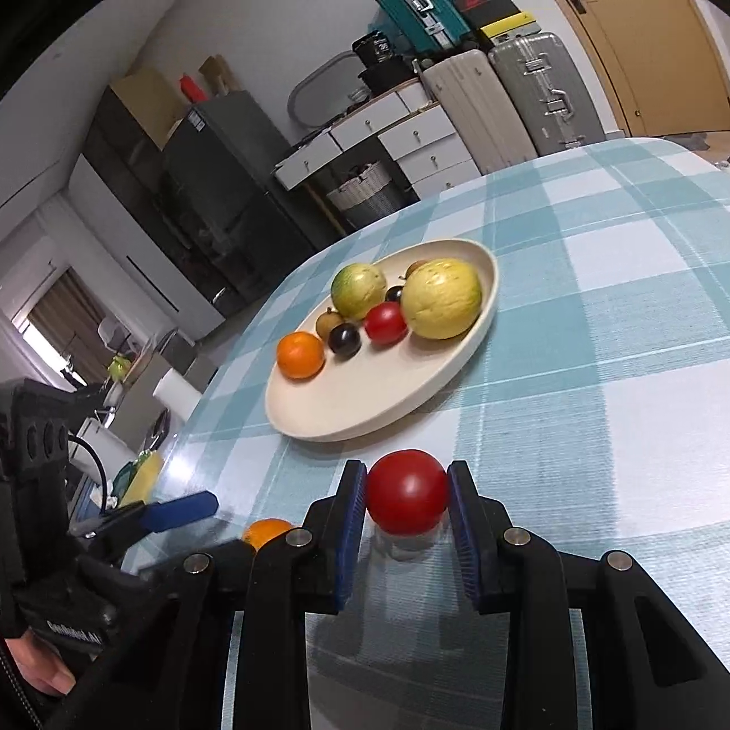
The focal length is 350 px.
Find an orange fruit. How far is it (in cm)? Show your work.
Location: (300, 351)
Edges: (300, 331), (300, 378)
Apparent size = 378 - 331 = 47 px
Physical size: about 4.0 cm
Depth = focal length * physical size / apparent size = 350 * 4.0 / 47 = 29.8 cm
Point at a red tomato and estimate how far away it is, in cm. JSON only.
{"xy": [406, 490], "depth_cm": 11.5}
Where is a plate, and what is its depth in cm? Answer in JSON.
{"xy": [356, 396], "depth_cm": 24.0}
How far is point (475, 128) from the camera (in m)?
1.29
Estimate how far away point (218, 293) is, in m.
2.92
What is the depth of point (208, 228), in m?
2.18
